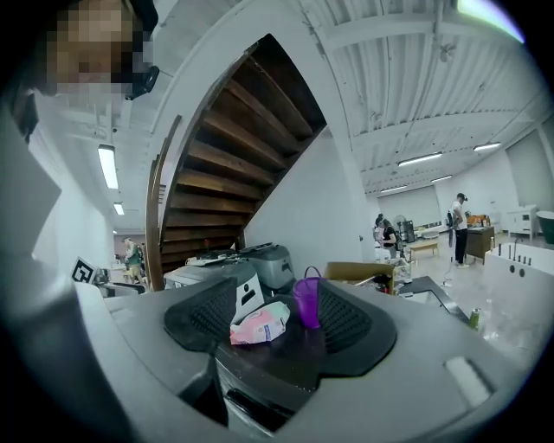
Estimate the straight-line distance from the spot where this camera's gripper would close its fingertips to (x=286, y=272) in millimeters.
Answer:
1408

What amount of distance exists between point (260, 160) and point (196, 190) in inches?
30.63

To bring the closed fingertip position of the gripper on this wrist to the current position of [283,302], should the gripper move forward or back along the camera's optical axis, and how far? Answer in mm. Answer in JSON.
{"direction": "forward", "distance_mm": 556}

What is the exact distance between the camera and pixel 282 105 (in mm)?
991

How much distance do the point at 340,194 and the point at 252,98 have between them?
51.38 inches

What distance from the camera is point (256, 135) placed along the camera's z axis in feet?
3.872

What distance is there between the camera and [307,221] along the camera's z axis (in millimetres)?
1589

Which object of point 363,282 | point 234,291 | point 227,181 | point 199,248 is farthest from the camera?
point 199,248

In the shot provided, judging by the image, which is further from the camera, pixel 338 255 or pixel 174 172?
pixel 338 255

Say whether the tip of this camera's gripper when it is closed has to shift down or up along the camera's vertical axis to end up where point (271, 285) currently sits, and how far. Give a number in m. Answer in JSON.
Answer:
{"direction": "down", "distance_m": 0.646}

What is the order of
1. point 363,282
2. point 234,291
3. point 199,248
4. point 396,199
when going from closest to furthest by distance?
point 234,291 < point 363,282 < point 199,248 < point 396,199

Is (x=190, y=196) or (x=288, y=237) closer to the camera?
(x=190, y=196)

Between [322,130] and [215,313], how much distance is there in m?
1.925

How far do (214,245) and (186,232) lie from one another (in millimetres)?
542

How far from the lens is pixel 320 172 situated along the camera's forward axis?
1506 millimetres

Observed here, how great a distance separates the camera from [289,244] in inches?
67.36

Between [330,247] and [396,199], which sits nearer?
[330,247]

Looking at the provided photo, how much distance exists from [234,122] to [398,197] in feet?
20.911

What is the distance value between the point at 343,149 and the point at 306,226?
3.853 feet

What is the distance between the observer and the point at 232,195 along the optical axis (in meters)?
1.595

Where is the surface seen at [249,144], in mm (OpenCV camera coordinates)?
(-257, -669, 1109)

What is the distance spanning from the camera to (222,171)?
1.226 metres

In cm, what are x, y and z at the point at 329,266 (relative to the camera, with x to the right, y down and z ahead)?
(43.9, 42.5, 102.0)

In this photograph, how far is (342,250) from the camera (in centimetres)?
138.8

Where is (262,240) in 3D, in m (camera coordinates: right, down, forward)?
(-0.222, 0.352, 1.938)

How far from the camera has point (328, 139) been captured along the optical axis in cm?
144.8

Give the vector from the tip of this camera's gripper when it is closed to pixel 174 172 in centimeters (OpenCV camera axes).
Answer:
(-81.1, -40.5, 74.2)
